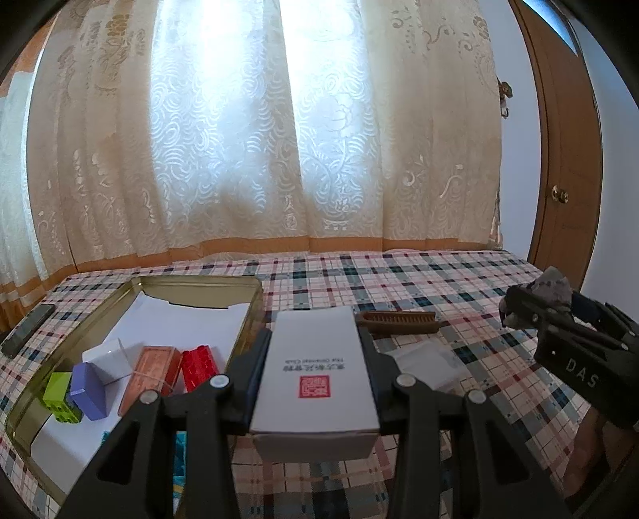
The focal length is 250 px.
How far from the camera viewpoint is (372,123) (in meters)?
0.35

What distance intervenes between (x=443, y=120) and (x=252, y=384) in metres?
0.51

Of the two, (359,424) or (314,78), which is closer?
(359,424)

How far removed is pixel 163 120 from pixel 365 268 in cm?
44.5

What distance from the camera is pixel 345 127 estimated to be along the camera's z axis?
35.7 cm

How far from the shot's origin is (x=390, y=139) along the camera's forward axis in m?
0.38

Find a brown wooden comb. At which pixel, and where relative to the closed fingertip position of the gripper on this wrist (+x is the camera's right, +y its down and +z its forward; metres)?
[399, 321], offset (0.097, 0.019, 0.124)

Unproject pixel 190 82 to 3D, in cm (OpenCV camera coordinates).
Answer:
(-22.0, -34.3, 29.7)

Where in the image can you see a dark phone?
(26, 329)

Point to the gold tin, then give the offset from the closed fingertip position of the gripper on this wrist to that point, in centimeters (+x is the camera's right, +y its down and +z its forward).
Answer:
[200, 284], offset (-14.1, -2.0, 15.5)

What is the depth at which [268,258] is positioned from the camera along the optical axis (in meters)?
0.45

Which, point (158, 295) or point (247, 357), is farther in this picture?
point (158, 295)

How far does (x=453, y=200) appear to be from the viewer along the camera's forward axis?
43.7 cm

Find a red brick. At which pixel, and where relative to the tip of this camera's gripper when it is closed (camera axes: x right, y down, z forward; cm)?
(200, 367), offset (-9.3, 4.4, 4.7)

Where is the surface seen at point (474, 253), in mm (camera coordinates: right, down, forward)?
(375, -45, 476)

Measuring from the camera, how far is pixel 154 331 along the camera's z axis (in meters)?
0.24

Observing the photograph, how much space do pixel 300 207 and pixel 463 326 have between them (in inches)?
12.88

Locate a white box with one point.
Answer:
[316,371]

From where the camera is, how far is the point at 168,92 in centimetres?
27.7

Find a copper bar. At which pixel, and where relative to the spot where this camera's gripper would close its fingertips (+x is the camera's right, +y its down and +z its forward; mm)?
(150, 373), offset (-130, 46, 22)

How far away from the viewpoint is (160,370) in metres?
0.15

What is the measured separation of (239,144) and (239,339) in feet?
1.12

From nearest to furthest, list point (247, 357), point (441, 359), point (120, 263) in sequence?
point (247, 357)
point (441, 359)
point (120, 263)
